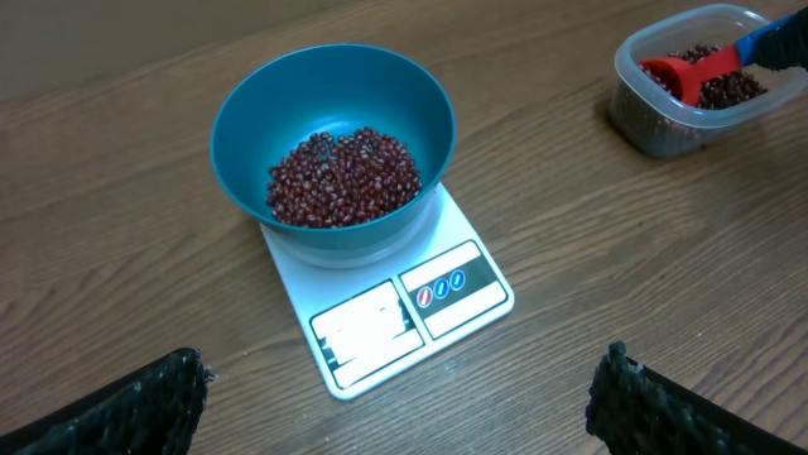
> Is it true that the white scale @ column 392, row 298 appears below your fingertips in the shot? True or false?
false
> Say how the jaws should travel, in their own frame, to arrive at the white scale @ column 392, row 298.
1.0 centimeters left, 11.0 centimeters down and 18.1 centimeters forward
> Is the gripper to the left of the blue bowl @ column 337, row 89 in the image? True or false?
false
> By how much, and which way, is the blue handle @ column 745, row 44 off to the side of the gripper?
25.1 centimeters right
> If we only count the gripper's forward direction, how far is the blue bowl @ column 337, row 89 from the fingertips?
29.0 centimeters
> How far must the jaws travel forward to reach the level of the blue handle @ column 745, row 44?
25.9 centimeters
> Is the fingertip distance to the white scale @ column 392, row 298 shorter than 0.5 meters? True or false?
true
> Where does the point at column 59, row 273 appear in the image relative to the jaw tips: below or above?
above
